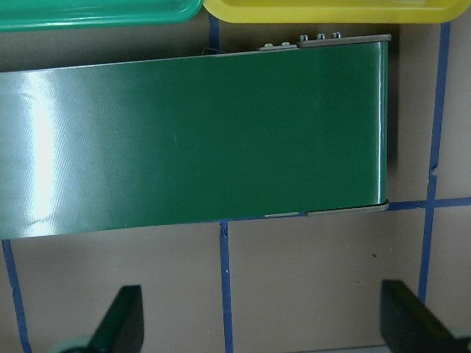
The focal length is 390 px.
Query: How far above or below the gripper's pointing line does the long dark-green conveyor belt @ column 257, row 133 sit in the in-hand camera?
Result: Up 5.6 cm
Query: how much further forward from the gripper tips to the long dark-green conveyor belt
Result: About 19.7 cm
